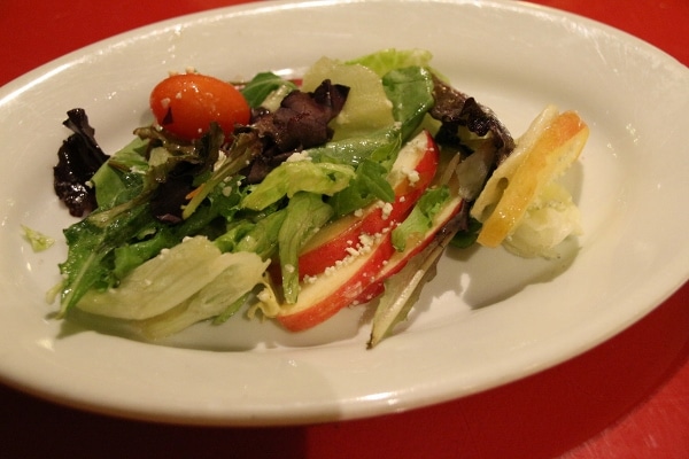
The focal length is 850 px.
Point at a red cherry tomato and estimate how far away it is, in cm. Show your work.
Location: (198, 104)
Endpoints: (149, 102), (249, 109)
Apparent size = √((249 − 149)² + (109 − 102)²) = 100 px
Real size ≈ 3.1 cm
Distance from the camera = focal length × real size / apparent size = 850 × 3.1 / 100 = 26.4 cm
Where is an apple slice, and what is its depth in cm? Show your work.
Location: (358, 274)
Endpoints: (283, 325), (462, 203)
Apparent size = √((462 − 283)² + (325 − 203)²) = 217 px
Real size ≈ 5.8 cm
Distance from the camera = focal length × real size / apparent size = 850 × 5.8 / 217 = 22.7 cm
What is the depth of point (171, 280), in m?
0.22
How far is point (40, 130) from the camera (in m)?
0.27
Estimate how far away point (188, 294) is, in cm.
22.2
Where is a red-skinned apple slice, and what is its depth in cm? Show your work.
Location: (374, 214)
Endpoints: (301, 278), (438, 150)
Apparent size = √((438 − 301)² + (278 − 150)²) = 187 px
Real size ≈ 5.2 cm
Distance from the camera = focal length × real size / apparent size = 850 × 5.2 / 187 = 23.6 cm
